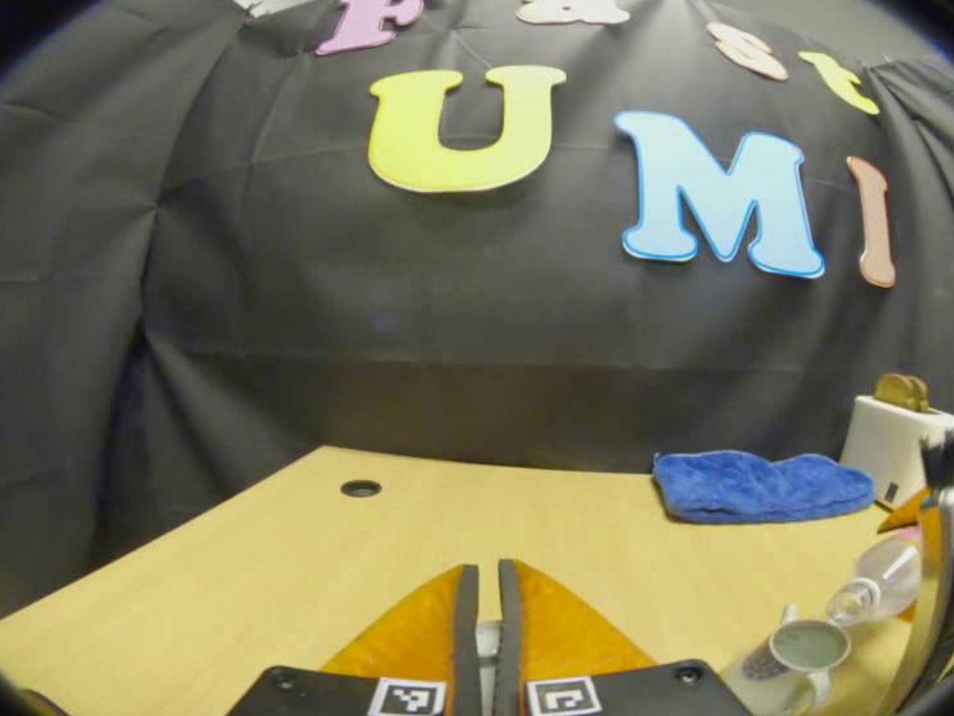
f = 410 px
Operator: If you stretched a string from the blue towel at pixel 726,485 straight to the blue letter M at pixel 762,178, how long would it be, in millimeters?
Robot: 598 mm
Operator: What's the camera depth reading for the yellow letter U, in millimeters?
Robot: 569 mm
